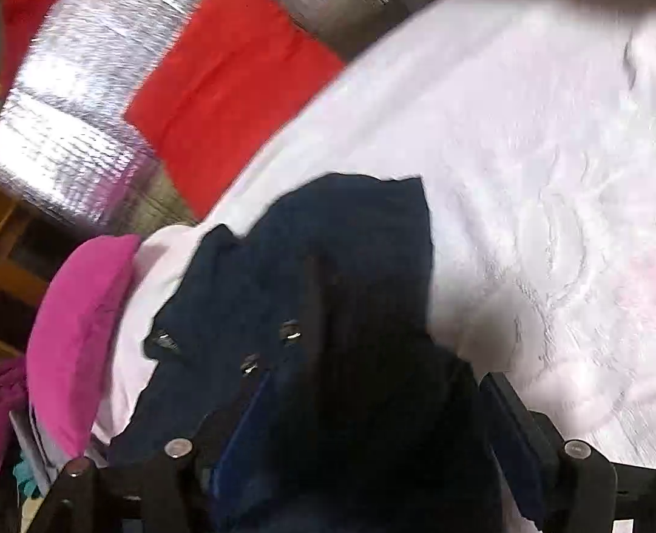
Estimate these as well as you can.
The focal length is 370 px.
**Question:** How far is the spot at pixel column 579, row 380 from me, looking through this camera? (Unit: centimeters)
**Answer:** 12.9

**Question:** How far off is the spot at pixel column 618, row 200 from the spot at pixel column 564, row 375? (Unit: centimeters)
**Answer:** 9.3

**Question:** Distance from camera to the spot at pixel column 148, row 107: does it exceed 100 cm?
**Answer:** No

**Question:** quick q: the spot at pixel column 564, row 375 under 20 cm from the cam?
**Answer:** Yes

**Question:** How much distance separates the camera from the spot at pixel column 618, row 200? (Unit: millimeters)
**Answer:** 145

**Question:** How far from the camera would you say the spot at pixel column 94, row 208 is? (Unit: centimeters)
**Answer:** 87.6

